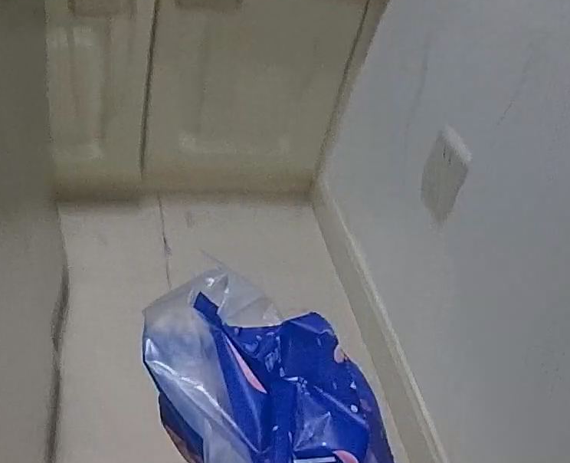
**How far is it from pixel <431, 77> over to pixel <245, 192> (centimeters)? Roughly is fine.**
About 50 cm

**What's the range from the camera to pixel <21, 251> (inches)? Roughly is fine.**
About 24 in

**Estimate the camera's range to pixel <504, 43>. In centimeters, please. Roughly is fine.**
About 64 cm

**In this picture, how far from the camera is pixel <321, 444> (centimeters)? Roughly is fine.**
About 13 cm

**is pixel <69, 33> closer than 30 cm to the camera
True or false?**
False

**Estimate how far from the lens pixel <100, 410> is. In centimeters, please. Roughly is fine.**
About 75 cm

